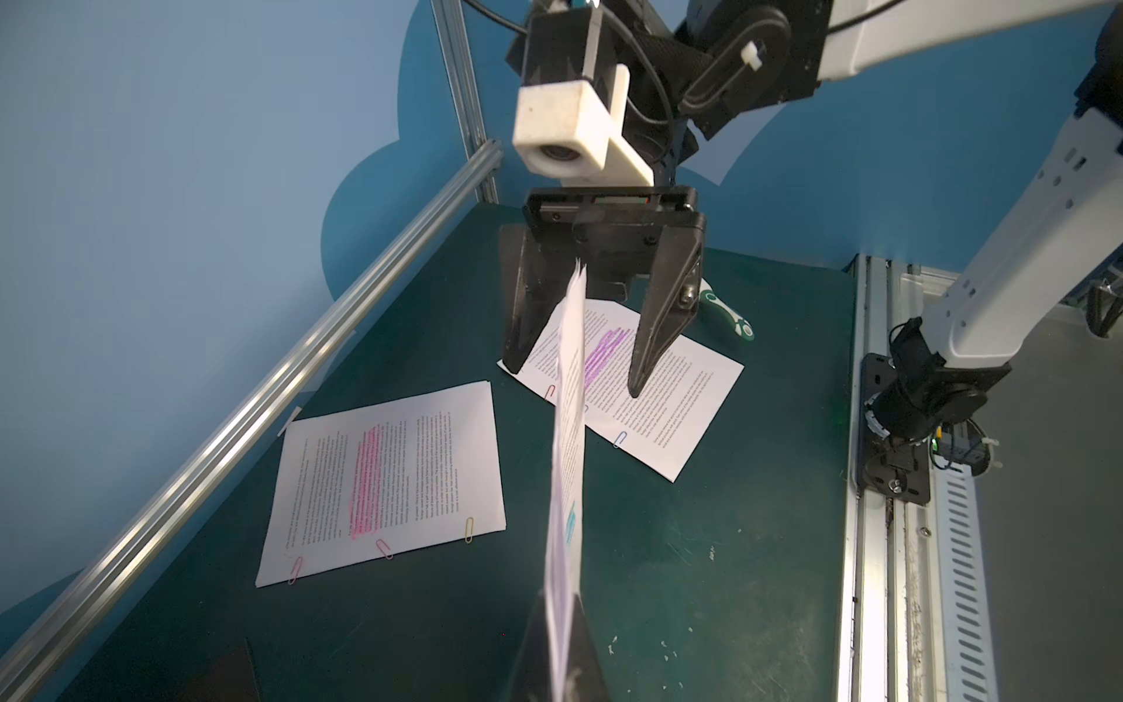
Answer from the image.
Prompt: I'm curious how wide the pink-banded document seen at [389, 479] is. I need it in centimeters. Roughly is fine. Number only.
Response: 21

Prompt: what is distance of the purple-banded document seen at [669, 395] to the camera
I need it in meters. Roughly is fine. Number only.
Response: 0.55

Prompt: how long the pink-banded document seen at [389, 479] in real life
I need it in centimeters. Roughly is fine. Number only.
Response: 29

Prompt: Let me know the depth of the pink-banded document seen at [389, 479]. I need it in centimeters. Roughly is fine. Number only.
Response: 51

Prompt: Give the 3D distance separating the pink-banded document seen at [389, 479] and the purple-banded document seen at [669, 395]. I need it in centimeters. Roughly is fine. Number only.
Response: 39

